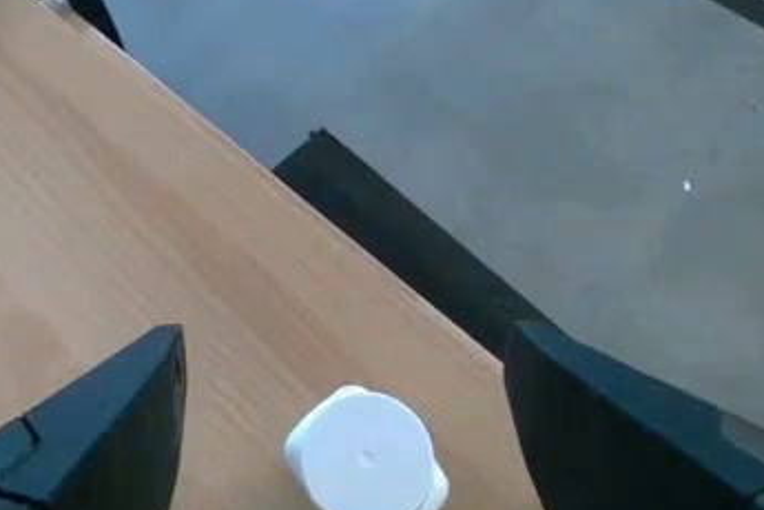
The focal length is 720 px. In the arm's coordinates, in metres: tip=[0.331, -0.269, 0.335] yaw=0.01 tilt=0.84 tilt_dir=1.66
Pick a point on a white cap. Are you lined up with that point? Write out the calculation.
White cap: at (366, 446)
Going straight down, the gripper lands at: (359, 468)
Gap right in the picture ≈ 0.002 m
Gap up in the picture ≈ 0.006 m
Picture right, in the arm's axes = (cos(yaw), sin(yaw)) = (cos(0.01), sin(0.01)) = (1.000, 0.010)
Picture up, in the arm's axes = (-sin(yaw), cos(yaw)) = (-0.010, 1.000)
Move = gap right · picture right + gap up · picture up = 0.002 · (1.000, 0.010) + 0.006 · (-0.010, 1.000) = (0.002, 0.006) m
New position = tip + move = (0.331, -0.269) + (0.002, 0.006) = (0.333, -0.263) m
Length of the move = √(0.002² + 0.006²) = 0.006 m
Lined up (within 0.02 m)? 0.006 < 0.02, so yes
